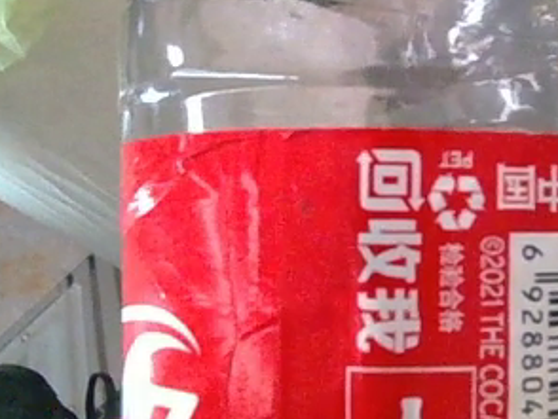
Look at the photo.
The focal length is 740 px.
depth of the label near (382, 380) - 63 mm
point-to-point distance the label near (382, 380)–the surface at (503, 72) - 29 mm
distance camera to the surface at (484, 158) - 63 mm
further back: the surface at (207, 275) or the surface at (6, 6) - the surface at (6, 6)
3D distance between the surface at (207, 275) and the surface at (186, 361) - 8 mm
the surface at (202, 143) depth - 69 mm
